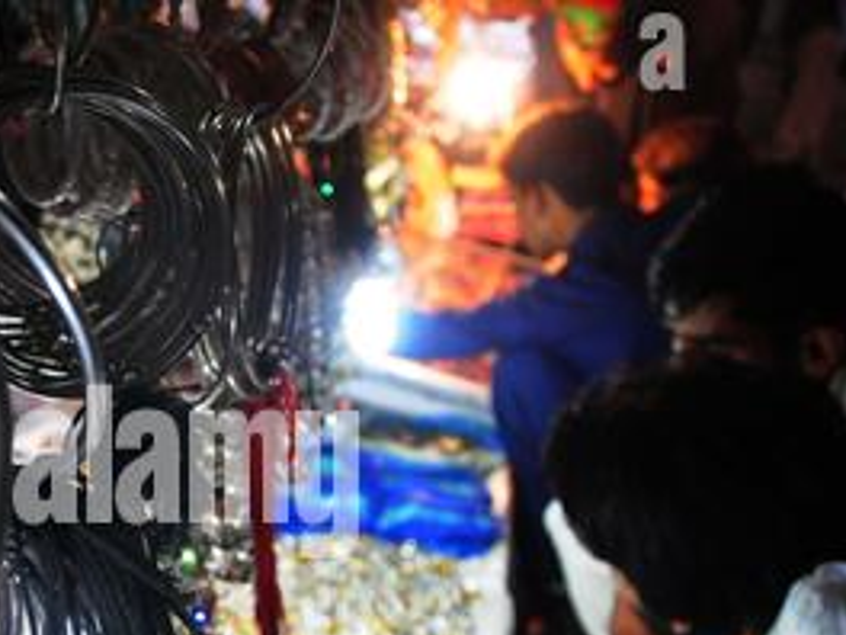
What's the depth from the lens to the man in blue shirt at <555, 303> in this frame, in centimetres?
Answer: Somewhere near 303.6 centimetres.
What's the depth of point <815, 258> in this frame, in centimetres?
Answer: Somewhere near 233.5 centimetres.
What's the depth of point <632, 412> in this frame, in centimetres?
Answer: Somewhere near 192.0 centimetres.
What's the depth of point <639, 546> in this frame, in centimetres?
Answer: Somewhere near 191.6 centimetres.
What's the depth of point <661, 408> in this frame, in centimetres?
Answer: Somewhere near 191.3 centimetres.
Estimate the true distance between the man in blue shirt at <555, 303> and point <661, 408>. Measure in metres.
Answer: Roughly 1.159 metres.
